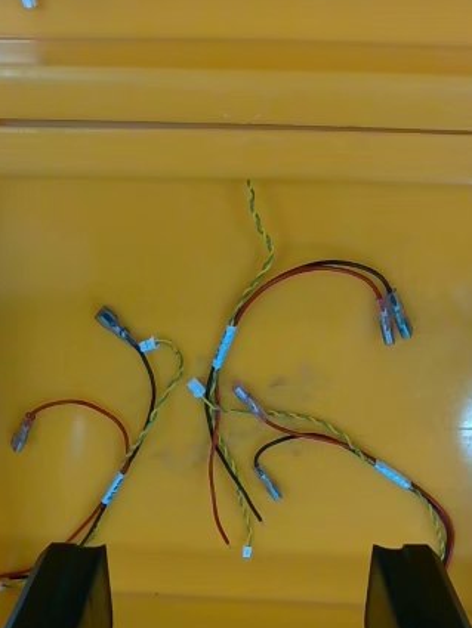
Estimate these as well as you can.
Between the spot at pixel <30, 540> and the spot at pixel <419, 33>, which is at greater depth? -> The spot at pixel <30, 540>.
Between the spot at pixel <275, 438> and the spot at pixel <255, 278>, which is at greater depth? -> The spot at pixel <275, 438>.
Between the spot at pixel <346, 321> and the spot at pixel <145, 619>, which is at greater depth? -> The spot at pixel <145, 619>.
